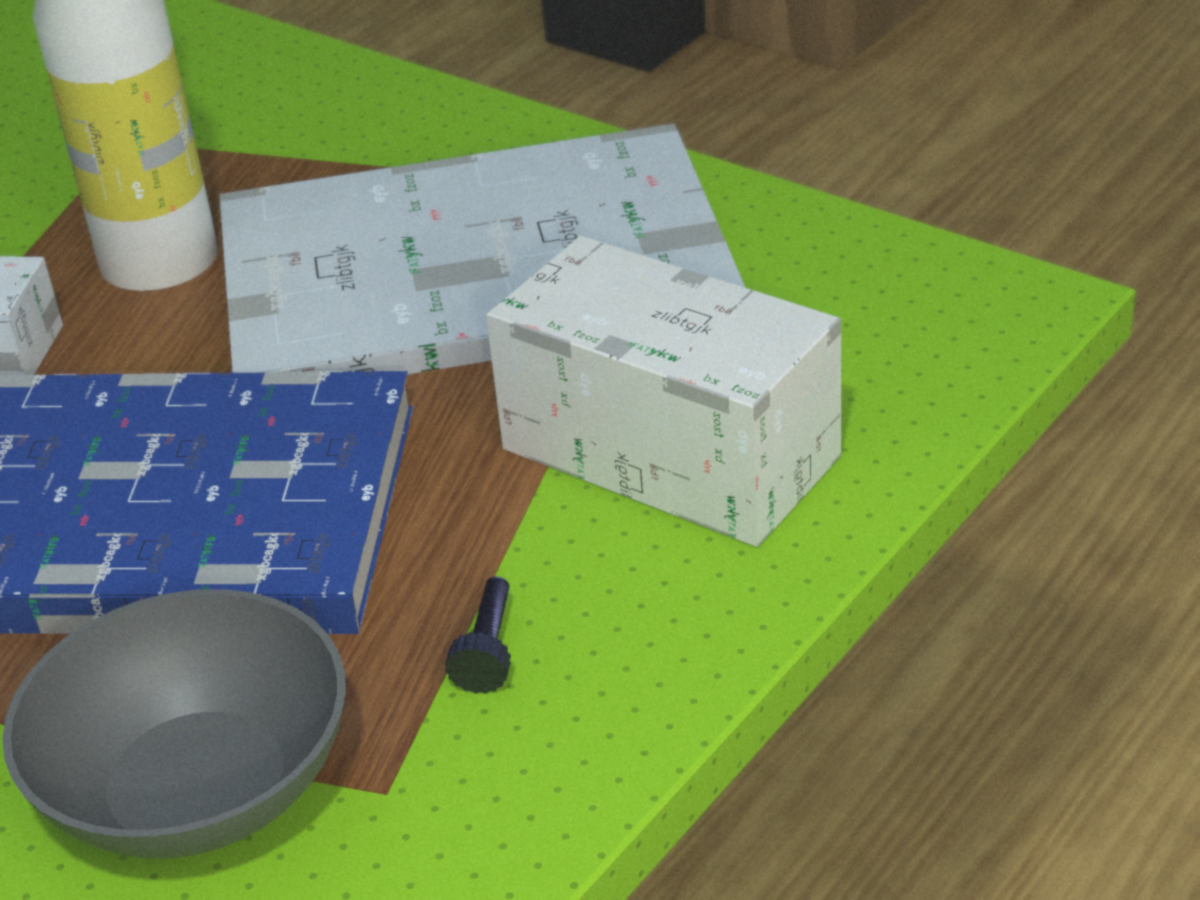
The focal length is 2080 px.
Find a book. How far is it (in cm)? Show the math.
Location: (445, 247)
Endpoints: (227, 297), (716, 221)
Span in the image = √((716 − 227)² + (297 − 221)²) = 495 px
Physical span ≈ 23.9 cm
Depth = focal length × physical span ÷ span in the image = 2080 × 23.9 ÷ 495 = 100.4 cm
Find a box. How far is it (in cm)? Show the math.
Location: (669, 386)
Endpoints: (488, 333), (840, 445)
Span in the image = √((840 − 488)² + (445 − 333)²) = 369 px
Physical span ≈ 15.5 cm
Depth = focal length × physical span ÷ span in the image = 2080 × 15.5 ÷ 369 = 87.4 cm
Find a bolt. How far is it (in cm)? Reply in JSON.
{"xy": [481, 647], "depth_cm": 77.9}
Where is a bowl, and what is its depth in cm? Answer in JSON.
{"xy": [176, 722], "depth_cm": 78.4}
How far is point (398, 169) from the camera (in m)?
1.073
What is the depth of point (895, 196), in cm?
242.1
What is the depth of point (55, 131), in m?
1.162
